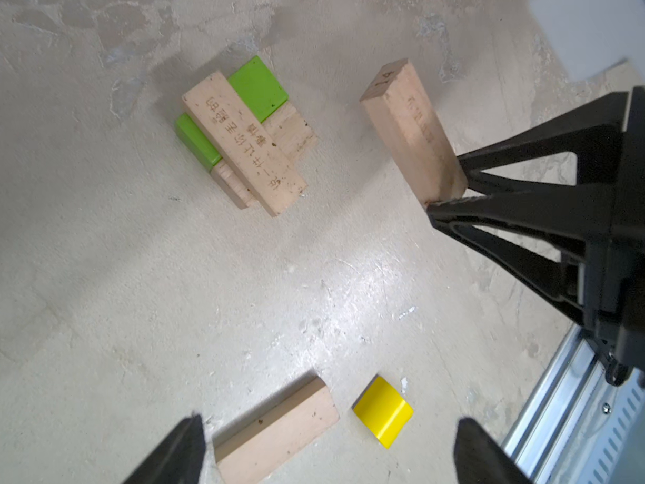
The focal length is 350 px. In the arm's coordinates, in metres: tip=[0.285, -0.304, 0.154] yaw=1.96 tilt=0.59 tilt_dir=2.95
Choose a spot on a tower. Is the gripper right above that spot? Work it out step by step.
Tower: at (293, 137)
Going straight down, the gripper lands at: (249, 290)
Gap right in the image ≈ 0.023 m
Gap up in the image ≈ 0.089 m
Image right, in the arm's axes = (cos(yaw), sin(yaw)) = (cos(1.96), sin(1.96)) = (-0.379, 0.925)
Image up, in the arm's axes = (-sin(yaw), cos(yaw)) = (-0.925, -0.379)
Move = gap right × image right + gap up × image up = 0.023 × (-0.379, 0.925) + 0.089 × (-0.925, -0.379) = (-0.091, -0.012) m
Target = tip + move = (0.285, -0.304) + (-0.091, -0.012) = (0.194, -0.316) m
Length of the move = √((-0.091)² + (-0.012)²) = 0.092 m
Lined up (within 0.02 m)? 0.092 ≥ 0.02, so no
